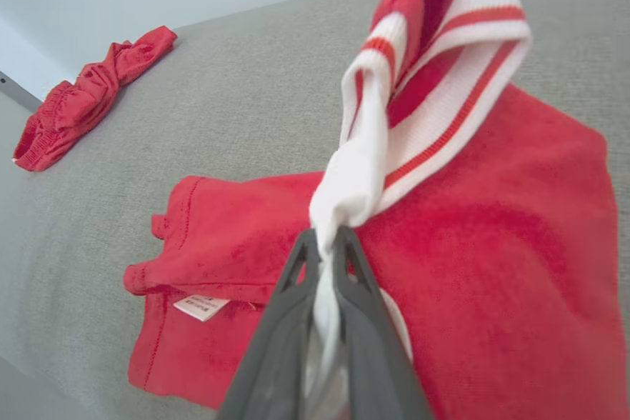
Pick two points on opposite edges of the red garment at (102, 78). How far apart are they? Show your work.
Actual size ≈ 25.5 cm
Edges: (17, 164), (150, 31)
Apparent size = sqrt((150 - 17)^2 + (164 - 31)^2) = 188 px
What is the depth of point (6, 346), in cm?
34.0
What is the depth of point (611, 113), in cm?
18.8
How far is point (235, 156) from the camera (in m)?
0.291
